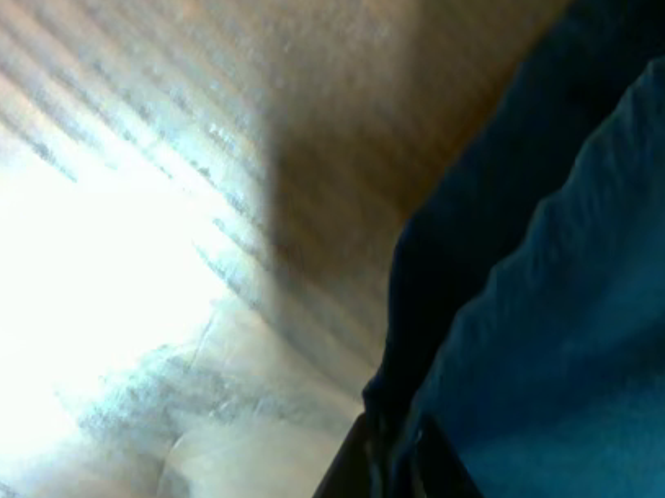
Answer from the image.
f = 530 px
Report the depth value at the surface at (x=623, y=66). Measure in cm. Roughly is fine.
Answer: 12 centimeters
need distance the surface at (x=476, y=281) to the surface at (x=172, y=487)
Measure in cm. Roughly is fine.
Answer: 10 centimeters
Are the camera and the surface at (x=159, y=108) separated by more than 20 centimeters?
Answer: no
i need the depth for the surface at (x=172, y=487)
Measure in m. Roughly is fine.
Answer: 0.15 meters
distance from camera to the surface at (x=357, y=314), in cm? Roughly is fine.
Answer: 14 centimeters
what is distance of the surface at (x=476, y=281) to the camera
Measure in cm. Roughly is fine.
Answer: 13 centimeters
